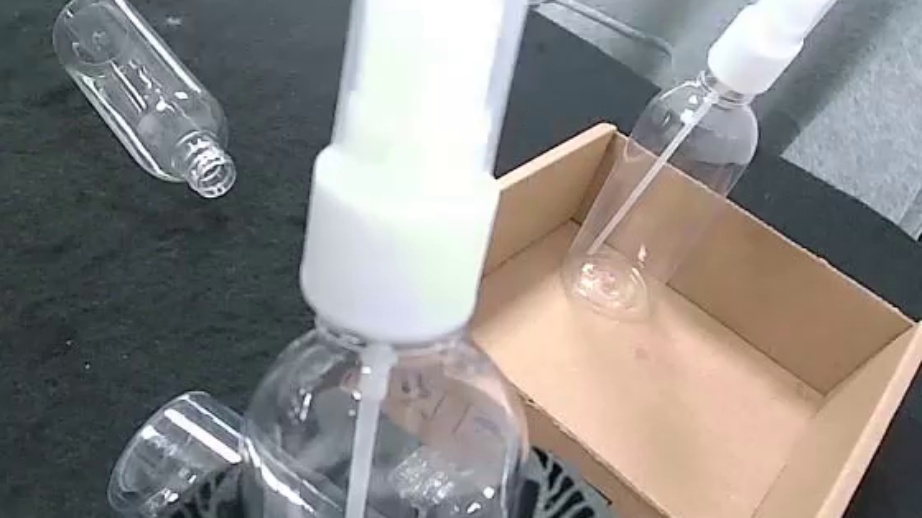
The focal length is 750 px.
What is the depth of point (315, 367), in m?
0.111
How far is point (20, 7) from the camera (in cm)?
35.4
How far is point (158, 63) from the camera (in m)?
0.302
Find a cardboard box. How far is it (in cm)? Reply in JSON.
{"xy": [726, 420], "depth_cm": 28.8}
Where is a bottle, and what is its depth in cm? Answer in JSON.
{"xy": [155, 106], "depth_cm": 29.5}
